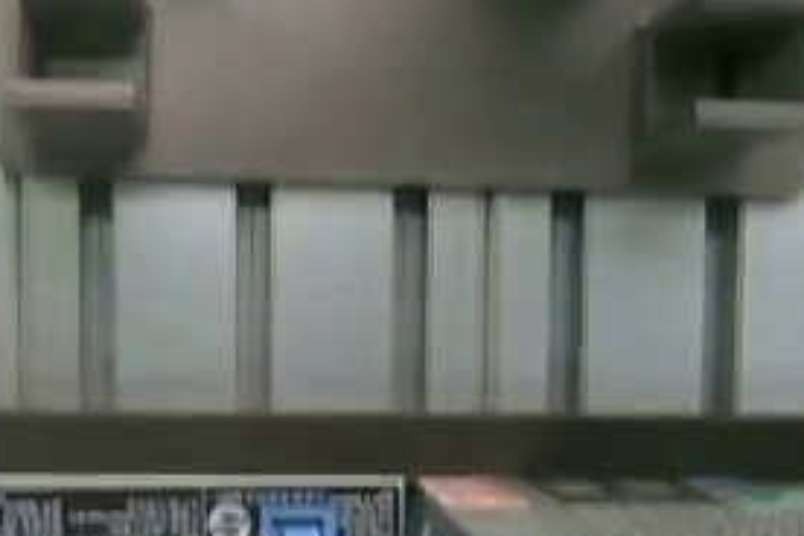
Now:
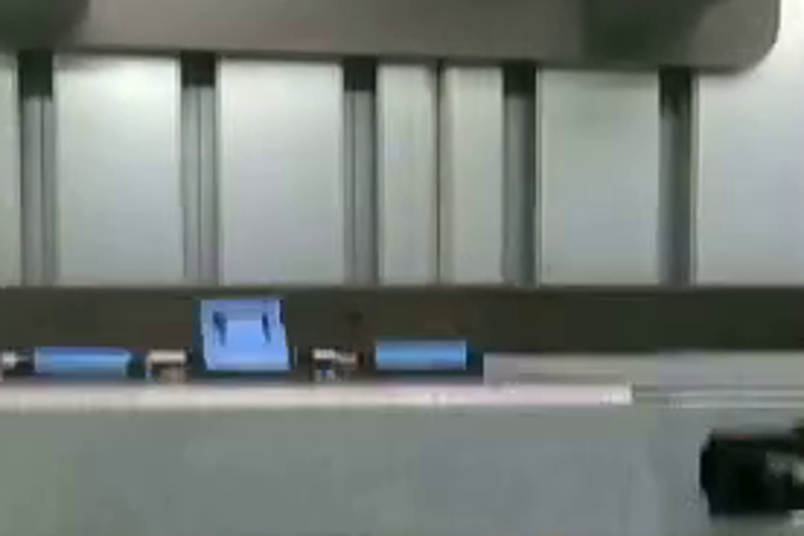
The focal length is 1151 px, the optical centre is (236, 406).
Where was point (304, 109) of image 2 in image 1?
[356, 231]
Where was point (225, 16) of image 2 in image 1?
[279, 149]
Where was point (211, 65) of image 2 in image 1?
[265, 191]
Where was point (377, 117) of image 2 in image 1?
[427, 240]
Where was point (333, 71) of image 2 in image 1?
[384, 196]
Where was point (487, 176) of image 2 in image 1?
[534, 300]
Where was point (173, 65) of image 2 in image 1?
[228, 191]
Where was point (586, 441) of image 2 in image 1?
out of view
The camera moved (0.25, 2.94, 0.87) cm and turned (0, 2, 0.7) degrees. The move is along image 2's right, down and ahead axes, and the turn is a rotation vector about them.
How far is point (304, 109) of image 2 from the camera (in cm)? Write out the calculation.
In image 1: (356, 231)
Lens distortion: small
With the camera's turn undone = (356, 231) rotated by (0, -2, -0.7) degrees = (313, 230)
Shift in y = 230 − 109 = 121 px
Pixels from centre = 230 − 406 = -176 px
Depth = (focal length × move down − pixels from centre × move ahead) ÷ shift = (1151 × 2.94 − (-176) × 0.87) ÷ 121 = (3383.94 − (-153.12)) ÷ 121 = 3537.06 ÷ 121 = 29.2 cm
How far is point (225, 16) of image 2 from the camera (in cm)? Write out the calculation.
In image 1: (279, 149)
Lens distortion: small
With the camera's turn undone = (279, 149) rotated by (0, -2, -0.7) degrees = (236, 149)
Shift in y = 149 − 16 = 133 px
Pixels from centre = 149 − 406 = -257 px
Depth = (focal length × move down − pixels from centre × move ahead) ÷ shift = (1151 × 2.94 − (-257) × 0.87) ÷ 133 = (3383.94 − (-223.59)) ÷ 133 = 3607.53 ÷ 133 = 27.1 cm
